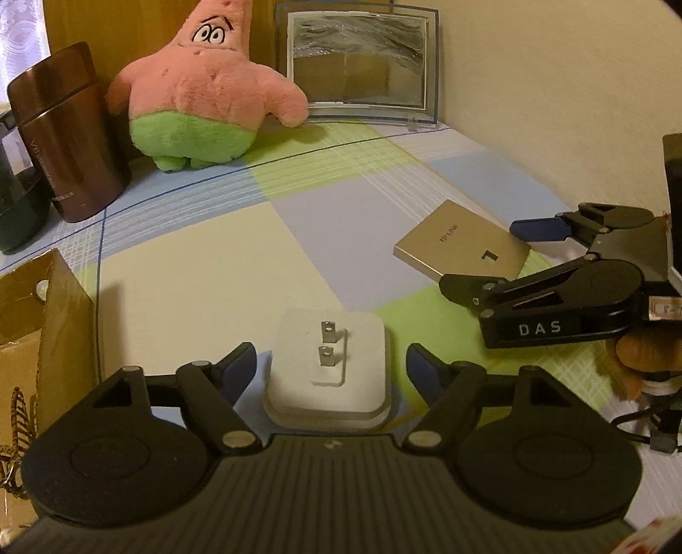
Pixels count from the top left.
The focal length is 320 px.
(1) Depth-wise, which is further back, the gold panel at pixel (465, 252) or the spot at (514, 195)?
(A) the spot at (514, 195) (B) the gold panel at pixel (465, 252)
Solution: (A)
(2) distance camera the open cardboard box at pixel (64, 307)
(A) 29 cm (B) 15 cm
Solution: (B)
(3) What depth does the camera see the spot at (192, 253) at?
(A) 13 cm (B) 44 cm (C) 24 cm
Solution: (C)
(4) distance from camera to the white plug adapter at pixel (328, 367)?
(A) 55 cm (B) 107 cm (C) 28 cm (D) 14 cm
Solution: (D)
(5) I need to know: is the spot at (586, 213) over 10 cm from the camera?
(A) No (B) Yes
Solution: (B)
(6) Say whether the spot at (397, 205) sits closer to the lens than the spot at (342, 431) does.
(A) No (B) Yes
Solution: (A)
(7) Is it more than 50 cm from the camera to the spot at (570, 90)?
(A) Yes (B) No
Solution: (B)
